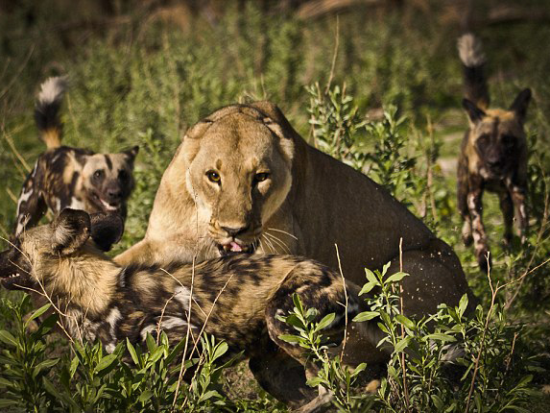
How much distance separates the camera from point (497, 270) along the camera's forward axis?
14198mm

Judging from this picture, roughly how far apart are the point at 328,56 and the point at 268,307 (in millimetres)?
20541

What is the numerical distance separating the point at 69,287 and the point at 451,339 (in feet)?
8.27

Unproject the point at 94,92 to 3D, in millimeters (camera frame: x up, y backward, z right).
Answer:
(1519, -21831, -2409)

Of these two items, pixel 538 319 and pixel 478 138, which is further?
pixel 478 138

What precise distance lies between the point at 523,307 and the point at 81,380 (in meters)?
4.04

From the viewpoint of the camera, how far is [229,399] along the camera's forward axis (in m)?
9.90

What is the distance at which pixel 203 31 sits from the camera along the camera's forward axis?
1282 inches

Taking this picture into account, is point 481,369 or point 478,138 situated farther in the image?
point 478,138

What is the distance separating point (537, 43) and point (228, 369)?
2186cm

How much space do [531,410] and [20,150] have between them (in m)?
14.8

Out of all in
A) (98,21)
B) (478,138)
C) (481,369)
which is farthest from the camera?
(98,21)

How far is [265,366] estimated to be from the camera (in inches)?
364

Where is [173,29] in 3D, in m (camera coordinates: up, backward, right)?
(3.65, -33.68, -2.09)

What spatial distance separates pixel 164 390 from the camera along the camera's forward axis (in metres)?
7.52

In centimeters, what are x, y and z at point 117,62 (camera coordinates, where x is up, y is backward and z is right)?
(207, -2353, -227)

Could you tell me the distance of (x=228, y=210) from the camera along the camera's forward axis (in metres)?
9.30

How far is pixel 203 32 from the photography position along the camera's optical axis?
32.2m

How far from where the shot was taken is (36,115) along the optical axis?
15.2 m

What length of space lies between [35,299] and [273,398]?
1.59 metres

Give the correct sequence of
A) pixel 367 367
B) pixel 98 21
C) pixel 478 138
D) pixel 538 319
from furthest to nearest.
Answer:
pixel 98 21, pixel 478 138, pixel 538 319, pixel 367 367

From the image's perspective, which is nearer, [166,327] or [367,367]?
[166,327]

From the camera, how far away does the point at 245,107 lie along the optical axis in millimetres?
10702
